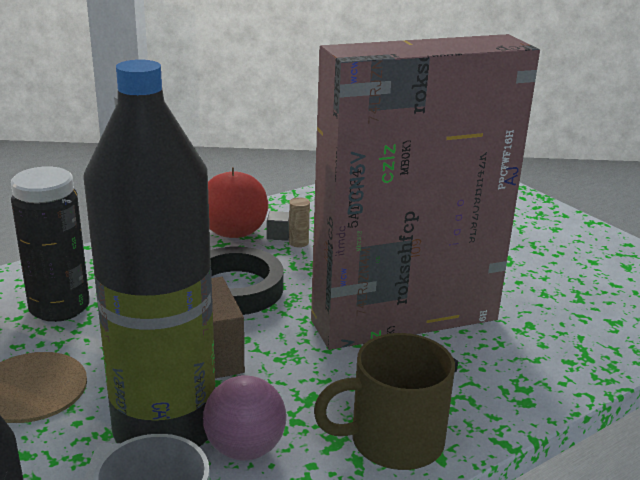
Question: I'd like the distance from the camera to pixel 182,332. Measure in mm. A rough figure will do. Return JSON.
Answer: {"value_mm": 621}

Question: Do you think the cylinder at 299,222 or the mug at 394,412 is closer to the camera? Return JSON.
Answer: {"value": "mug"}

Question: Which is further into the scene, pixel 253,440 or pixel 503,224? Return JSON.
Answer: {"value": "pixel 503,224"}

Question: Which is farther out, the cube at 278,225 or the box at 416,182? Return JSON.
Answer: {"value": "cube"}

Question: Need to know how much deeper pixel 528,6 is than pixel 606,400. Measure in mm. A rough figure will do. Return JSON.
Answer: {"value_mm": 2729}

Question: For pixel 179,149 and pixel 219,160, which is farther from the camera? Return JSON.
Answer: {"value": "pixel 219,160"}

